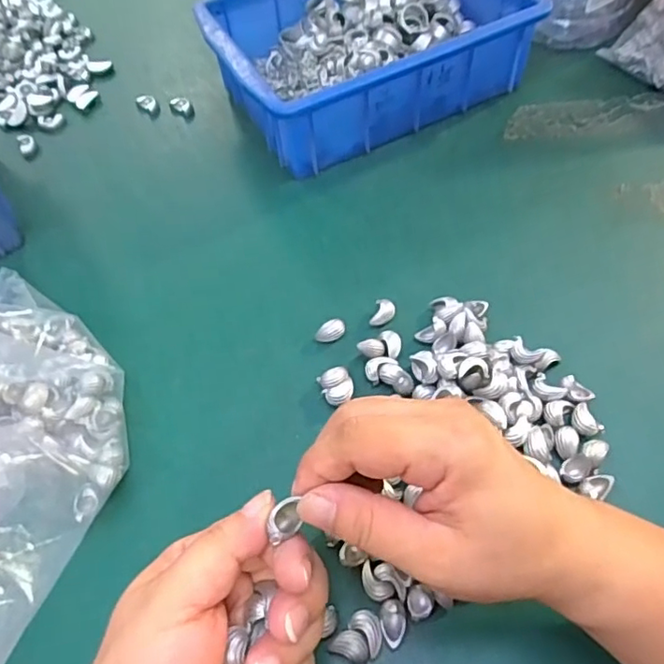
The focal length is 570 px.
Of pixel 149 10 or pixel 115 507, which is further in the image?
pixel 149 10

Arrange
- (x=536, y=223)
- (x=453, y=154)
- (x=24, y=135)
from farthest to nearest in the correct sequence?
(x=24, y=135) > (x=453, y=154) > (x=536, y=223)

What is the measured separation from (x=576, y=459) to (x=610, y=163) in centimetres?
25.0

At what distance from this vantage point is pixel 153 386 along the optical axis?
1.168 ft

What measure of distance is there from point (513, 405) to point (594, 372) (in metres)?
0.072

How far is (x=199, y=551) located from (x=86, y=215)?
1.087 feet

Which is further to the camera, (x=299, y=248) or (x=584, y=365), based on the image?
(x=299, y=248)

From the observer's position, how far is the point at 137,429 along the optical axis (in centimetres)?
33.8

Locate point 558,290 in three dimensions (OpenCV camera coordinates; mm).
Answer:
(151, -28, 377)

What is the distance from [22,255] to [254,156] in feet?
0.642

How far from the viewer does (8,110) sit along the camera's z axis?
0.514 meters

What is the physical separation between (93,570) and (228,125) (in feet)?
1.205

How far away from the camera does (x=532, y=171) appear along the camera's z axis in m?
0.434

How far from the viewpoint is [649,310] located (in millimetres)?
360

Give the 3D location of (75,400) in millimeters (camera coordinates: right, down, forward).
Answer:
(-151, 40, 333)

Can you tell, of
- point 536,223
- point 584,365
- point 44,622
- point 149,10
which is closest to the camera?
point 44,622

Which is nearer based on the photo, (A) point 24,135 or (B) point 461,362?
(B) point 461,362

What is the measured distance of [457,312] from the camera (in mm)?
353

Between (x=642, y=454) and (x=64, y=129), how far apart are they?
521 millimetres

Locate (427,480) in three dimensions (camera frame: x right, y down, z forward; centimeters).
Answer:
(3.4, 5.3, 20.3)

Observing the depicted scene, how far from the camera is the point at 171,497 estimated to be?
322mm

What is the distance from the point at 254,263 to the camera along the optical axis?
16.19 inches

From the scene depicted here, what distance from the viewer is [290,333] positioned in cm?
37.2
